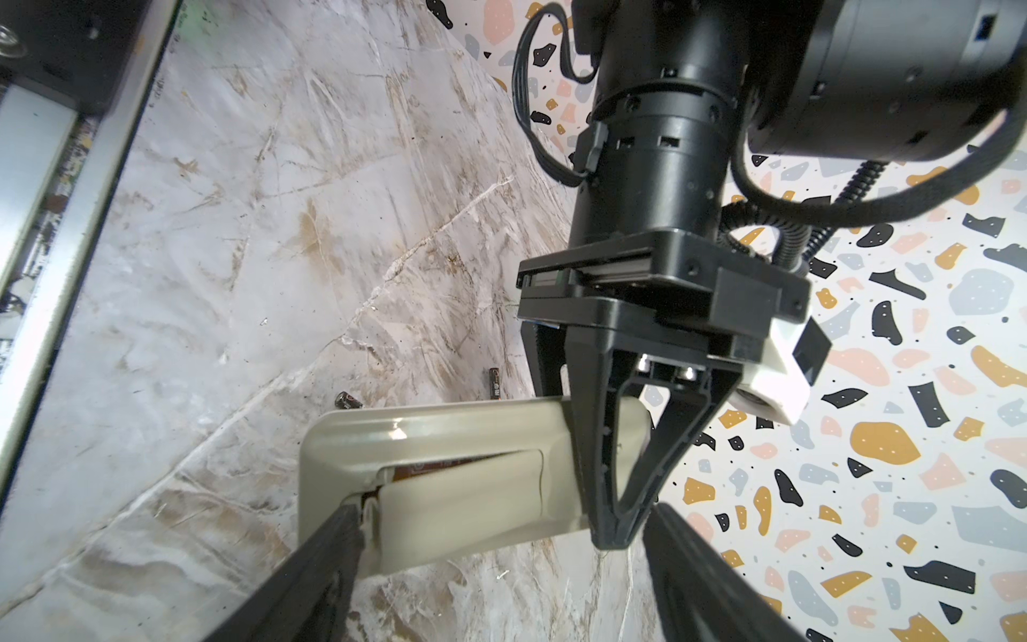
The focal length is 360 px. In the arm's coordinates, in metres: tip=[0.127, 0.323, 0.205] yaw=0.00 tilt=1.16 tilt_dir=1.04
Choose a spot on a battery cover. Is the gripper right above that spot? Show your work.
Battery cover: at (461, 501)
Where the gripper would land: (442, 521)
Error right in the image ≈ 0.005 m
Error up in the image ≈ 0.005 m
Image right, in the arm's axes = (cos(yaw), sin(yaw)) = (cos(0.00), sin(0.00)) = (1.000, 0.000)
Image up, in the arm's axes = (-sin(yaw), cos(yaw)) = (0.000, 1.000)
Move = error right × image right + error up × image up = 0.005 × (1.000, 0.000) + 0.005 × (0.000, 1.000) = (0.005, 0.005) m
Goal = tip + move = (0.127, 0.323) + (0.005, 0.005) = (0.132, 0.328) m
Distance to move = √(0.005² + 0.005²) = 0.007 m
Lined up (within 0.02 m)? 0.007 < 0.02, so yes
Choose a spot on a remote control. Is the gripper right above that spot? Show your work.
Remote control: at (444, 428)
Where the gripper would land: (442, 521)
Error right in the image ≈ -0.006 m
Error up in the image ≈ 0.024 m
Image right, in the arm's axes = (cos(yaw), sin(yaw)) = (cos(0.00), sin(0.00)) = (1.000, 0.000)
Image up, in the arm's axes = (-sin(yaw), cos(yaw)) = (0.000, 1.000)
Move = error right × image right + error up × image up = -0.006 × (1.000, 0.000) + 0.024 × (0.000, 1.000) = (-0.006, 0.024) m
Goal = tip + move = (0.127, 0.323) + (-0.006, 0.024) = (0.121, 0.347) m
Distance to move = √((-0.006)² + 0.024²) = 0.025 m
Lined up (within 0.02 m)? 0.025 ≥ 0.02, so no
